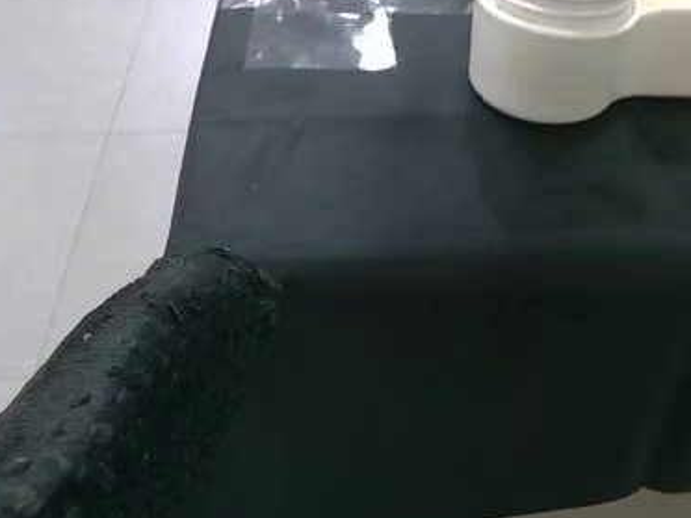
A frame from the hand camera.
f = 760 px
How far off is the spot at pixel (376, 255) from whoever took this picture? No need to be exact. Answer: Approx. 0.22 m
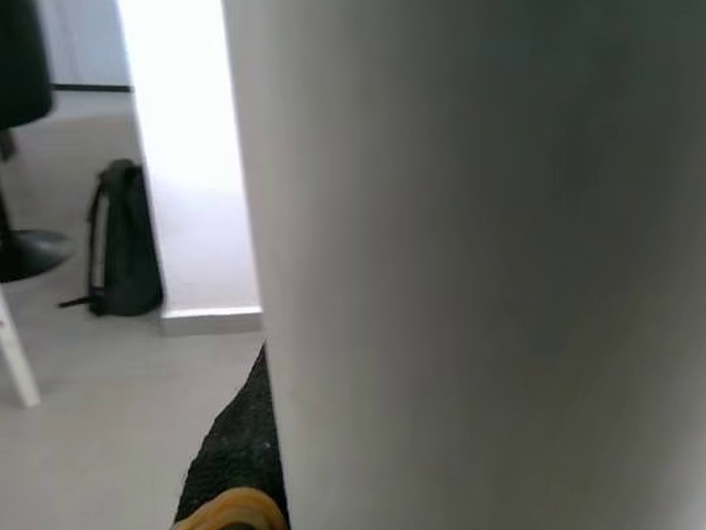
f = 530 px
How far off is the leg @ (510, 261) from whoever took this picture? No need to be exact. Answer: Approx. 0.05 m
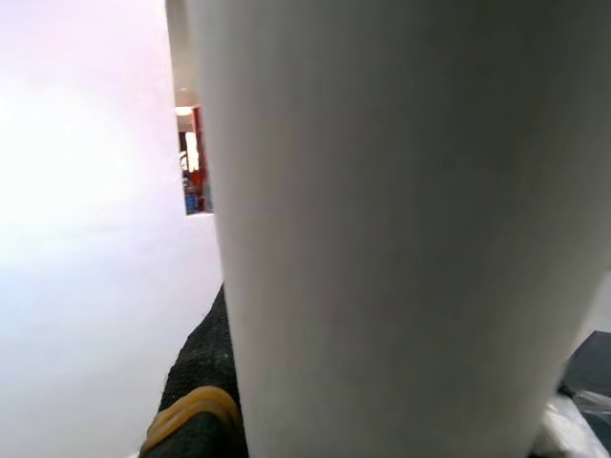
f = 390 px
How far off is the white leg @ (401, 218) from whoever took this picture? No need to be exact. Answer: Approx. 0.05 m
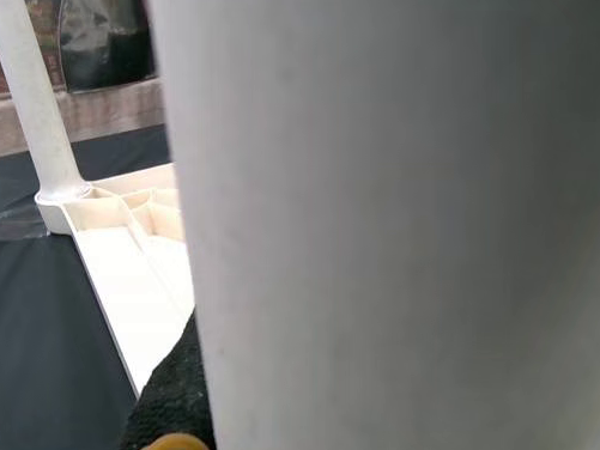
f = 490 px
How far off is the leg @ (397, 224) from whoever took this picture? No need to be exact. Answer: Approx. 0.05 m
